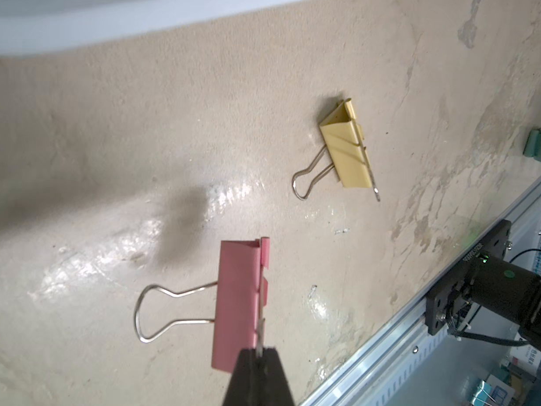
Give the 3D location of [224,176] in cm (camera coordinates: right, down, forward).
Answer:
(-2.4, -1.3, 15.2)

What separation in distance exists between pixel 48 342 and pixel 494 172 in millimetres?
464

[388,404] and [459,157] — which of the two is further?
[388,404]

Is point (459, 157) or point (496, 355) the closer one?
point (459, 157)

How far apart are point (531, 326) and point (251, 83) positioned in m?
0.412

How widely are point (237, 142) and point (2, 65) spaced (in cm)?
9.2

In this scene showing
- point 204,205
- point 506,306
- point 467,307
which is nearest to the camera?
point 204,205

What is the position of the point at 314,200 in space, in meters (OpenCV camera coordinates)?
(0.028, -0.002, 0.198)

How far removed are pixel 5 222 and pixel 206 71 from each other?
96mm

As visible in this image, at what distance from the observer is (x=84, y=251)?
12.3 centimetres

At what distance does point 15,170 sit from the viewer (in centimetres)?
10.2

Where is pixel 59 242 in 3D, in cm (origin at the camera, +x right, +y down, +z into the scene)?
(-8.5, 1.5, 11.6)

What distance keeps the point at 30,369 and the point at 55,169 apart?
8.4cm

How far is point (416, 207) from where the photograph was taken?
0.285m

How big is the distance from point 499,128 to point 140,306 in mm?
406

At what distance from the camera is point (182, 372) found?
0.577 feet

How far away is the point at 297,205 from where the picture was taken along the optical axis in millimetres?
190

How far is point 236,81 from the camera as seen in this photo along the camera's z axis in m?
0.140

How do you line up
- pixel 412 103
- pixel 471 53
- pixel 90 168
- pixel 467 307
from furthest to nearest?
pixel 467 307
pixel 471 53
pixel 412 103
pixel 90 168

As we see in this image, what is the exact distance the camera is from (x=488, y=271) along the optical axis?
0.394 meters

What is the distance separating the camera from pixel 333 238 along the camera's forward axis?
223mm

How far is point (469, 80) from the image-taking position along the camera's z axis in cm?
27.4
